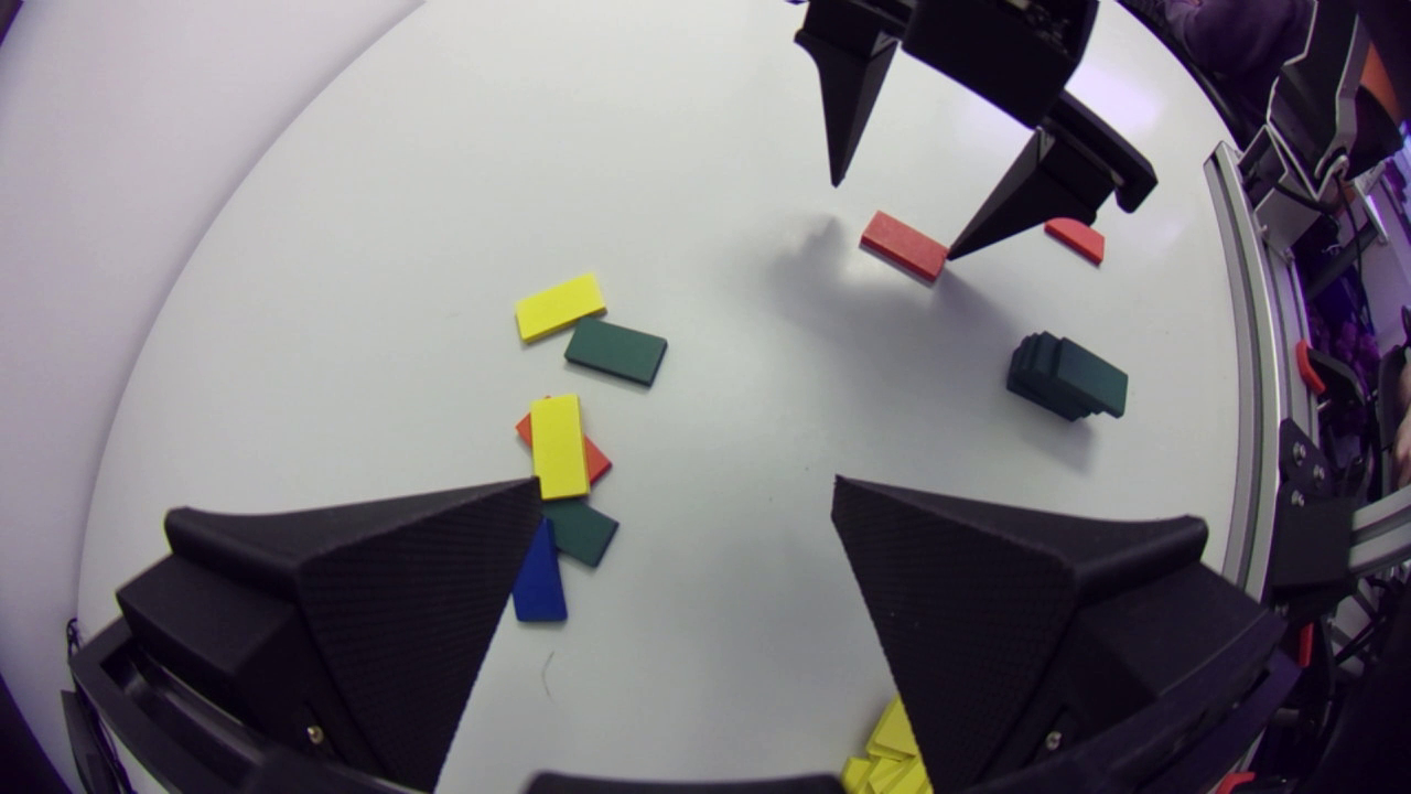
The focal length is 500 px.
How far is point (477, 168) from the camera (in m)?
0.28
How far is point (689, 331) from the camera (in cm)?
22.1
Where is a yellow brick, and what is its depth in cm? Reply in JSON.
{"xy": [551, 310], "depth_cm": 22.7}
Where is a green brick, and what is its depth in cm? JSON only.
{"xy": [610, 349], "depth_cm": 21.6}
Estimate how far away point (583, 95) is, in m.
0.30
